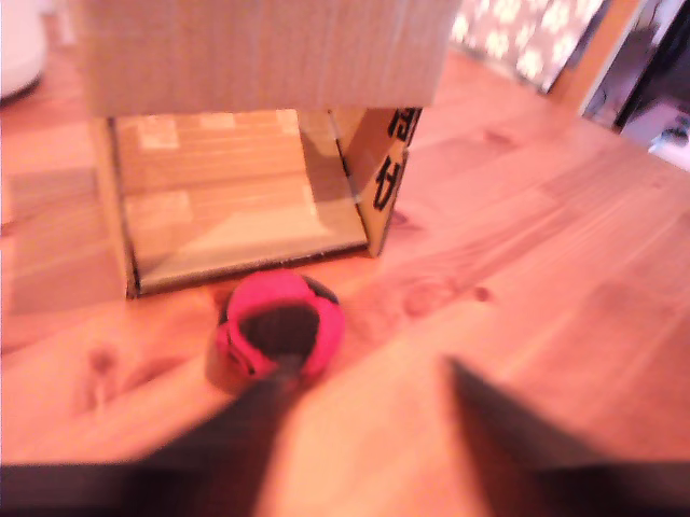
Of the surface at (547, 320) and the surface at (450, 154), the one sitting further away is the surface at (450, 154).
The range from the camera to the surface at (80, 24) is 5.8 in.
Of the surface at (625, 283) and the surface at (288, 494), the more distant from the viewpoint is the surface at (625, 283).
